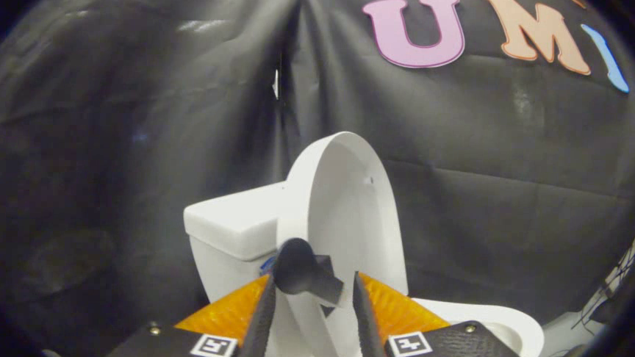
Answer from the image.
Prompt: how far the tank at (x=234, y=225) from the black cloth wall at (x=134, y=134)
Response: 40.8 centimeters

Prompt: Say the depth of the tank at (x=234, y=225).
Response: 20.6 centimeters

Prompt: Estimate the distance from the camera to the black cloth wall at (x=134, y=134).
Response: 40.4 centimeters

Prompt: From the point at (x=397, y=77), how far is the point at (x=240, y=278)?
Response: 74.5 centimeters

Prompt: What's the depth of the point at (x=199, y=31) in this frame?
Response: 48.0 centimeters

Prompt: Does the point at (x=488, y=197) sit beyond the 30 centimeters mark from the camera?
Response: yes

